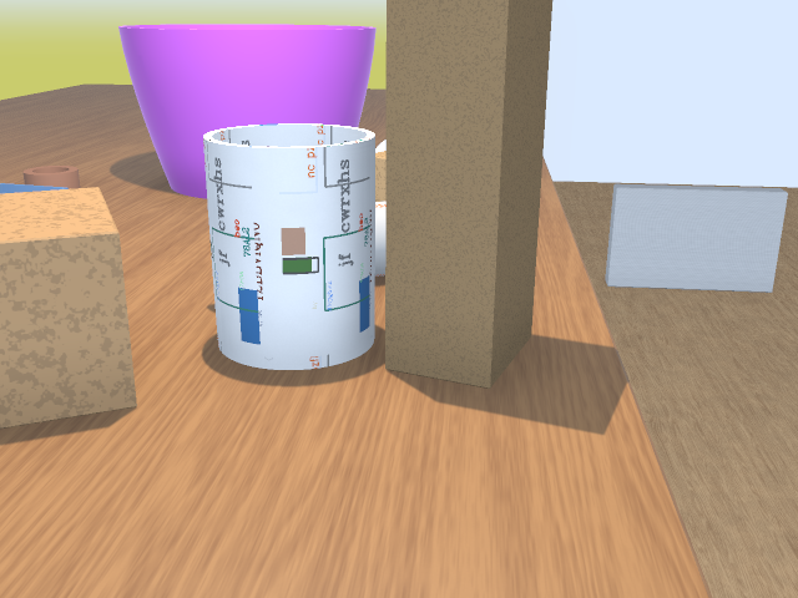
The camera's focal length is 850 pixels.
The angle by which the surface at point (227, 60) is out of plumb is 9 degrees.
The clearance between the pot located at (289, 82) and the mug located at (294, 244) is 25.3 centimeters.
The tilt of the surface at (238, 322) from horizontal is 89 degrees.
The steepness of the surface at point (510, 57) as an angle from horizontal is 90 degrees.
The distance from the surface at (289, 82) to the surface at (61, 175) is 23.5 centimeters.
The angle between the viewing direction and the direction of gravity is 71 degrees.
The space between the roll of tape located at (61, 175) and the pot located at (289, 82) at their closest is 7.3 centimeters.
